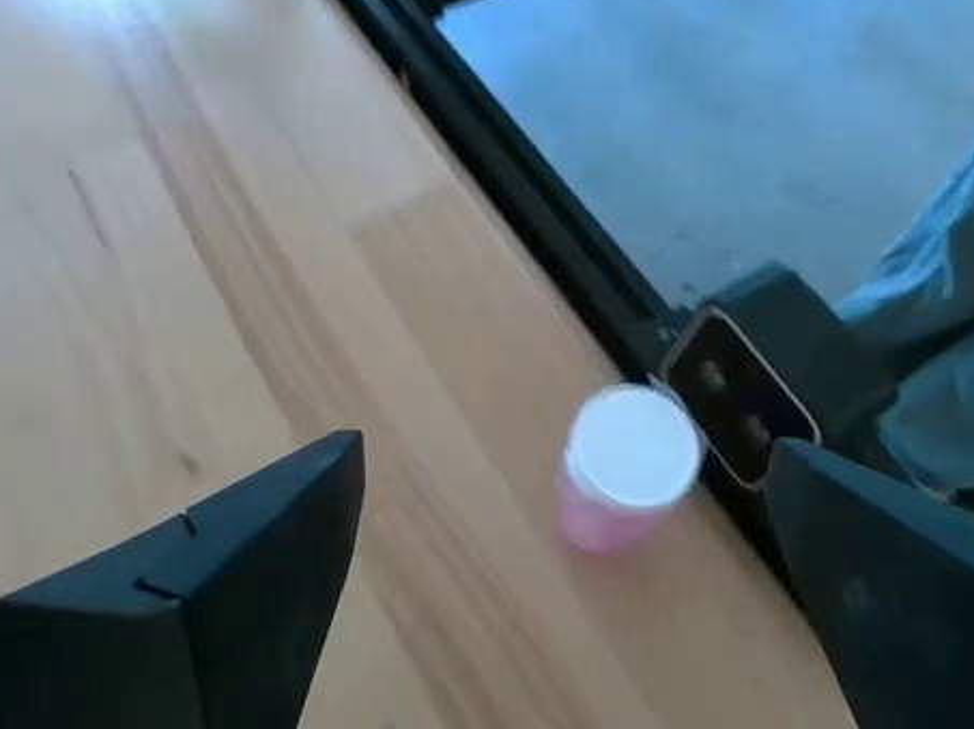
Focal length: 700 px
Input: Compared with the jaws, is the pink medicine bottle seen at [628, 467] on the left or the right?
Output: Right
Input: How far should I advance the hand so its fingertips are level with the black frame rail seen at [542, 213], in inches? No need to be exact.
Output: 6 in
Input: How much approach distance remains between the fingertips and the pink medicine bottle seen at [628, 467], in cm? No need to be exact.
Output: 3 cm
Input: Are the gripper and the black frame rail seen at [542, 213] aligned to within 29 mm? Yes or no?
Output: Yes
